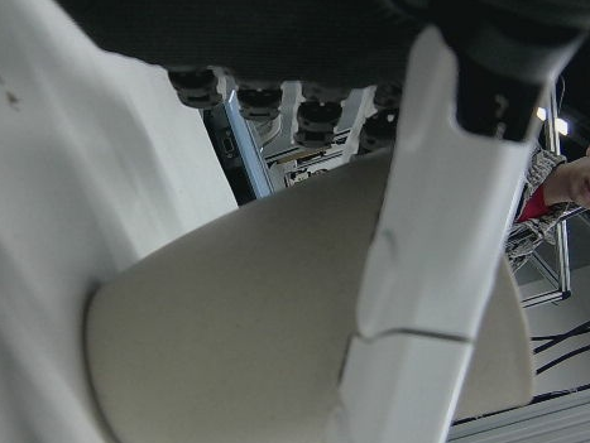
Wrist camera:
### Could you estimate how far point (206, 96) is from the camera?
6.1 inches

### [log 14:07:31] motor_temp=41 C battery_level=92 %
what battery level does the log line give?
the battery level is 92 %.

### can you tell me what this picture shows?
a close-up from a robot gripper of a beige, cup-like object on a white surface, with metal framing and part of a person in the background.

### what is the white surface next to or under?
under the beige cup-like object

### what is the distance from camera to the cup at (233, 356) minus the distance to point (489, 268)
2.0 inches

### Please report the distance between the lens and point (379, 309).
3.6 inches

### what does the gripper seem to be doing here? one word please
grasping

